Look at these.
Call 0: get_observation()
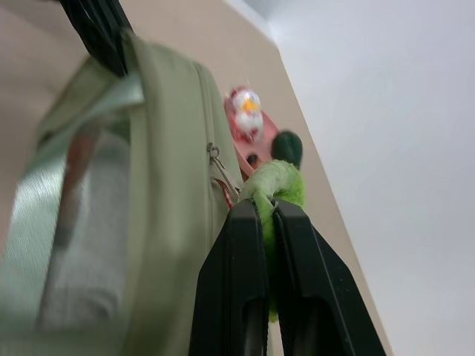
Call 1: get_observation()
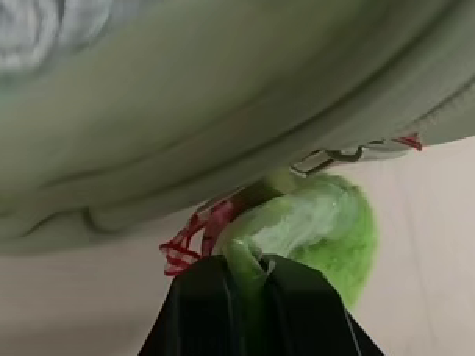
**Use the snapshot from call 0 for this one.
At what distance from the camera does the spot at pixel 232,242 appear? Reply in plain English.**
6.8 cm.

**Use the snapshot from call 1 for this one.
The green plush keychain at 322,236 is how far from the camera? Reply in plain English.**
Around 10.7 cm.

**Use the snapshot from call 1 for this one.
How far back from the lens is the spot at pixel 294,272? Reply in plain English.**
I'd estimate 8.2 cm.

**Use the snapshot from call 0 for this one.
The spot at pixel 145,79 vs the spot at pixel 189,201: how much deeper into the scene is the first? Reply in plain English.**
It's 2.9 cm farther away.

